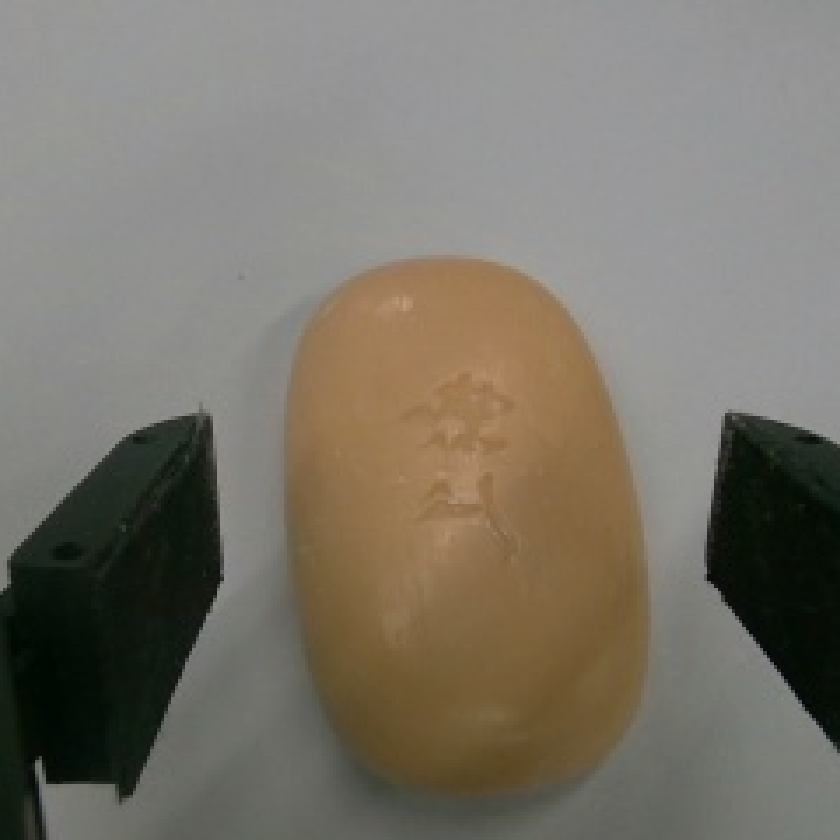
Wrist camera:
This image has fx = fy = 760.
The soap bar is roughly 0.058 m across.
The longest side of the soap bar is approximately 0.090 m.
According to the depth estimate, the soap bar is 0.117 m from the camera.
